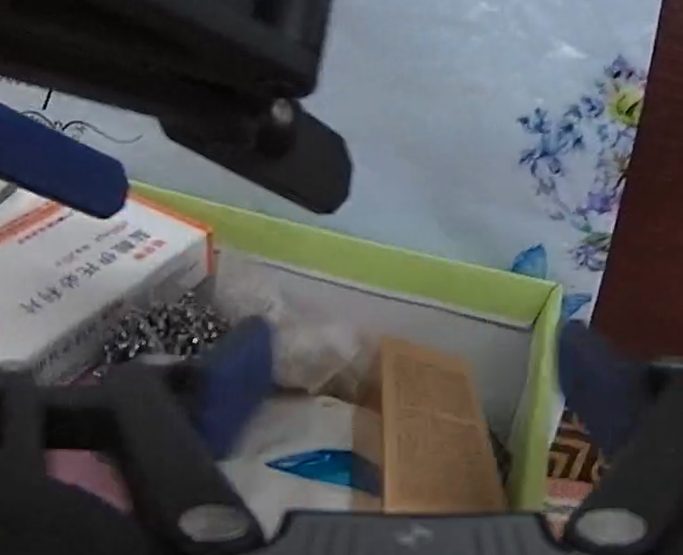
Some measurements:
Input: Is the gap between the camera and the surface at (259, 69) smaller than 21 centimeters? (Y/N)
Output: Y
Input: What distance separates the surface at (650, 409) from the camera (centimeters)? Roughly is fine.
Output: about 8 centimeters
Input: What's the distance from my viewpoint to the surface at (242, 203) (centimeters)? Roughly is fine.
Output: about 27 centimeters
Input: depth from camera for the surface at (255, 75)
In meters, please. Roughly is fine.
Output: about 0.09 meters
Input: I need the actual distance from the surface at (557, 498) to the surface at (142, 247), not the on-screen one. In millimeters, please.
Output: about 190 millimeters
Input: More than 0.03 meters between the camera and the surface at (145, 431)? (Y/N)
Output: Y
